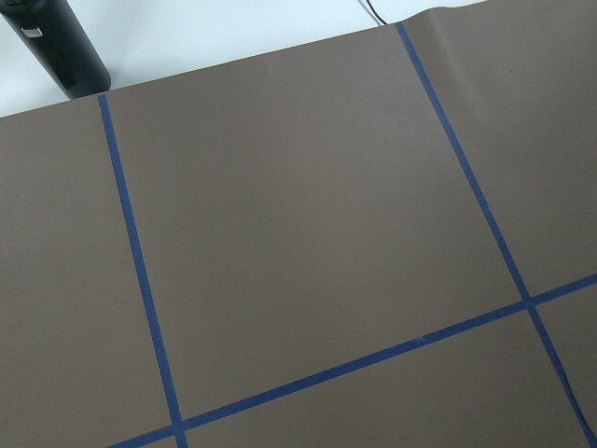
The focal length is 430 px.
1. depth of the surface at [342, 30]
Roughly 0.712 metres from the viewpoint.
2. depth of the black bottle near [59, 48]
Roughly 0.519 metres from the viewpoint.
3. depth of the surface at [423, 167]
Roughly 0.530 metres from the viewpoint.
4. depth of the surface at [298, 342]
Roughly 0.462 metres from the viewpoint.
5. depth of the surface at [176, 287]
Roughly 0.471 metres from the viewpoint.
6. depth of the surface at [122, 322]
Roughly 0.457 metres from the viewpoint.
